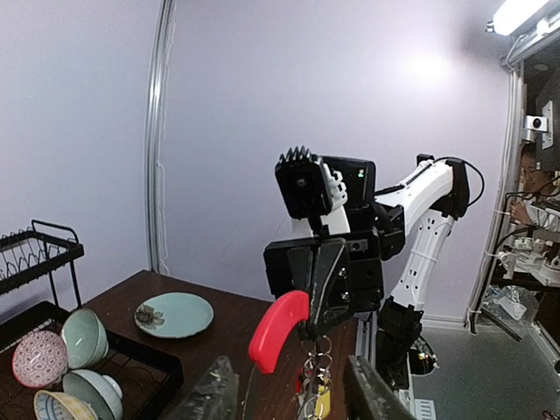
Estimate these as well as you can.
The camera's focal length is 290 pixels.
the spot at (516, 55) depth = 472 mm
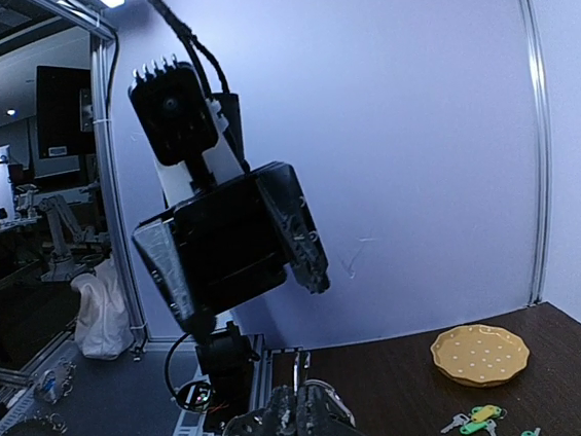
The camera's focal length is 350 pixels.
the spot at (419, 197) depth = 728 mm
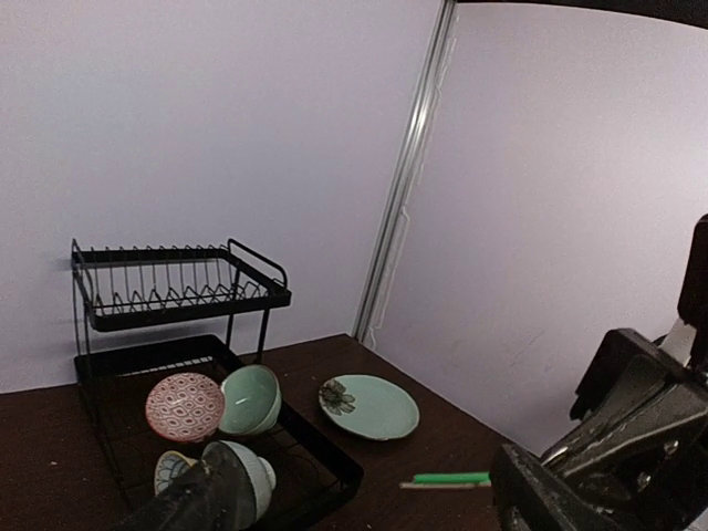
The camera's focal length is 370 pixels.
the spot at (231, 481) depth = 88 mm
